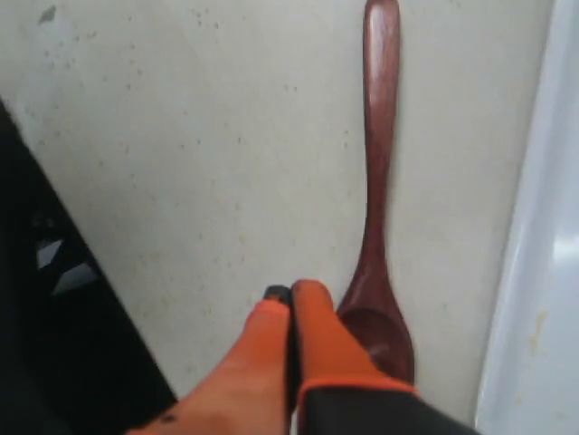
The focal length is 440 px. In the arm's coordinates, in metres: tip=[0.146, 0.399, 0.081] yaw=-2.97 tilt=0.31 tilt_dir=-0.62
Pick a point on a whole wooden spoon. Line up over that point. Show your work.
Whole wooden spoon: at (379, 181)
Going straight down, the gripper lands at: (331, 248)
Offset right in the image ~ 0.020 m
Offset up in the image ~ 0.032 m
Image right, in the arm's axes = (cos(yaw), sin(yaw)) = (cos(-2.97), sin(-2.97)) = (-0.985, -0.171)
Image up, in the arm's axes = (-sin(yaw), cos(yaw)) = (0.171, -0.985)
Move = offset right * image right + offset up * image up = 0.020 * (-0.985, -0.171) + 0.032 * (0.171, -0.985) = (-0.014, -0.035) m
New position = tip + move = (0.146, 0.399) + (-0.014, -0.035) = (0.132, 0.364) m
Length of the move = sqrt((-0.014)**2 + (-0.035)**2) = 0.038 m
Already lined up (within 0.02 m)? 0.038 >= 0.02, so no
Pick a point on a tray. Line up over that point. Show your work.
Tray: at (543, 227)
Going straight down, the gripper lands at: (331, 248)
Offset right in the image ~ 0.086 m
Offset up in the image ~ 0.016 m
Image right, in the arm's axes = (cos(yaw), sin(yaw)) = (cos(-2.97), sin(-2.97)) = (-0.985, -0.171)
Image up, in the arm's axes = (-sin(yaw), cos(yaw)) = (0.171, -0.985)
Move = offset right * image right + offset up * image up = 0.086 * (-0.985, -0.171) + 0.016 * (0.171, -0.985) = (-0.082, -0.030) m
New position = tip + move = (0.146, 0.399) + (-0.082, -0.030) = (0.064, 0.369) m
Length of the move = sqrt((-0.082)**2 + (-0.030)**2) = 0.087 m
Already lined up (within 0.02 m)? 0.087 >= 0.02, so no
